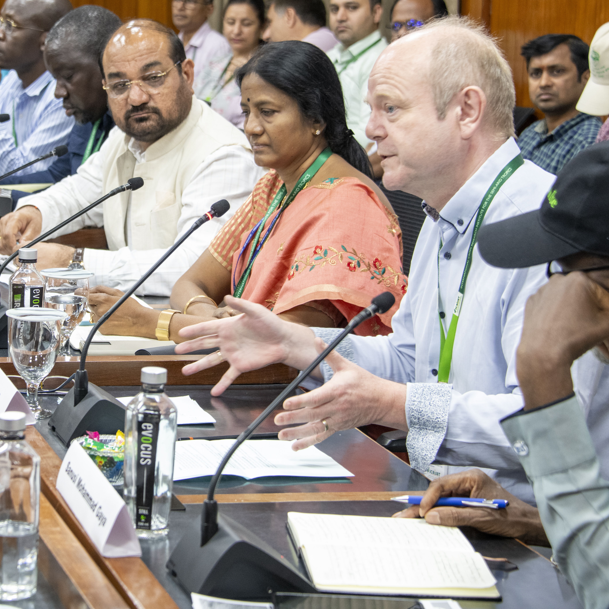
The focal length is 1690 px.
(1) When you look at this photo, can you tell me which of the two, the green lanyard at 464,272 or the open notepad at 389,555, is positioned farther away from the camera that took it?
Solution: The green lanyard
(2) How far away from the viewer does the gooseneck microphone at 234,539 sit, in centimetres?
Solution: Roughly 182.7 centimetres
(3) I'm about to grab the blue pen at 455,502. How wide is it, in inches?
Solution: Roughly 0.4 inches
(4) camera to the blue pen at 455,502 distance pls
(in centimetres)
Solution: Roughly 205.0 centimetres
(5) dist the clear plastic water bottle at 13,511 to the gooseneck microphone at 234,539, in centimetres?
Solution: Roughly 24.2 centimetres
